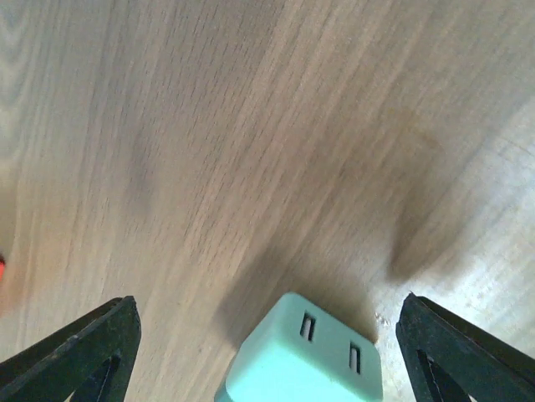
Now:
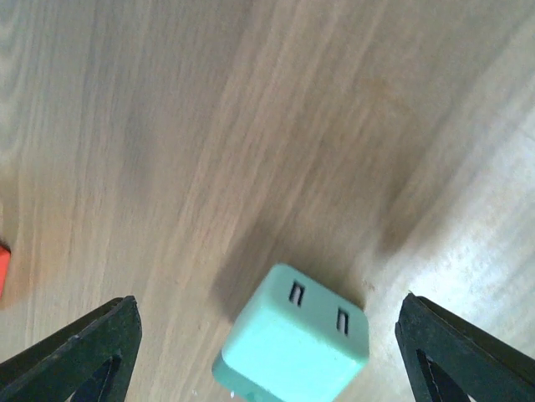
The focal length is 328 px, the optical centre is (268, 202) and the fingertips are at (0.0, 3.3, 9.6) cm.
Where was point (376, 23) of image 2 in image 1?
[407, 51]
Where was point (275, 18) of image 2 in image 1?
[300, 40]
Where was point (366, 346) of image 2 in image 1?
[379, 385]
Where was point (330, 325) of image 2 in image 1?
[343, 363]
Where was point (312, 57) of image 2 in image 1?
[337, 83]
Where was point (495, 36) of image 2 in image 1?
[532, 73]
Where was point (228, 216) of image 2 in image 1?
[238, 240]
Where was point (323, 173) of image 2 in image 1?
[341, 203]
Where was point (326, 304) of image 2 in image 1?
[338, 339]
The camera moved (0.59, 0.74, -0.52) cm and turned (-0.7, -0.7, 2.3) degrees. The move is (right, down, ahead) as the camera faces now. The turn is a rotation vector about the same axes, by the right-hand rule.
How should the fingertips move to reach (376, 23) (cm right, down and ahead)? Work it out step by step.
Same point in image 1: (407, 51)
Lens distortion: small
Without the rotation = (407, 51) rotated by (0.7, 0.7, -2.3) degrees = (406, 40)
Shift in x = 406 − 376 = 30 px
Pixels from centre = 406 − 268 = 138 px
Depth = (focal length × move right − pixels from centre × move ahead) ÷ shift = (328 × 0.59 − 138 × (-0.52)) ÷ 30 = (193.52 − (-71.76)) ÷ 30 = 265.28 ÷ 30 = 8.8 cm
Right of the camera = (x − centre x) × depth ÷ focal length = (376 − 268) × 8.8 ÷ 328 = 2.9 cm
Down from the camera = (y − centre y) × depth ÷ focal length = (23 − 202) × 8.8 ÷ 328 = -4.8 cm
From the fingertips = (right, down, depth) − fingertips = (2.9, -4.8, 8.8) − (0.0, 3.3, 9.6) = (2.9, -8.1, -0.8) cm
Between the fingers? no
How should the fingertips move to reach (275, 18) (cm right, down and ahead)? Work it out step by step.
Same point in image 1: (300, 40)
Lens distortion: small
Without the rotation = (300, 40) rotated by (0.7, 0.7, -2.3) degrees = (298, 34)
Shift in x = 298 − 275 = 23 px
Pixels from centre = 298 − 268 = 30 px
Depth = (focal length × move right − pixels from centre × move ahead) ÷ shift = (328 × 0.59 − 30 × (-0.52)) ÷ 23 = (193.52 − (-15.6)) ÷ 23 = 209.12 ÷ 23 = 9.1 cm
Right of the camera = (x − centre x) × depth ÷ focal length = (275 − 268) × 9.1 ÷ 328 = 0.2 cm
Down from the camera = (y − centre y) × depth ÷ focal length = (18 − 202) × 9.1 ÷ 328 = -5.1 cm
From the fingertips = (right, down, depth) − fingertips = (0.2, -5.1, 9.1) − (0.0, 3.3, 9.6) = (0.2, -8.4, -0.5) cm
Between the fingers? no
